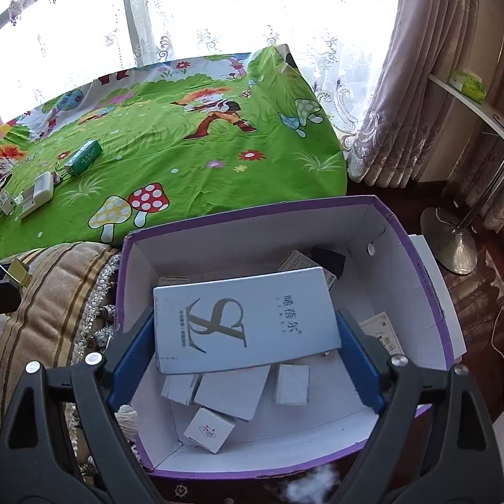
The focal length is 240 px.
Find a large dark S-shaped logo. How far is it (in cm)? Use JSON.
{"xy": [216, 326], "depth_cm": 9.9}
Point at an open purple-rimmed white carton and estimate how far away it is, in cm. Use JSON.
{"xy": [436, 309], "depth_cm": 18.3}
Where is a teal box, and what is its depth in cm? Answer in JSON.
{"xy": [84, 157], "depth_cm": 31.8}
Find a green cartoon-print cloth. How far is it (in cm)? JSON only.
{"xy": [181, 137], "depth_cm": 35.6}
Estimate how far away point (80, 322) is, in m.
0.15
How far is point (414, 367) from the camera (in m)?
0.06
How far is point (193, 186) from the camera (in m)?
0.29
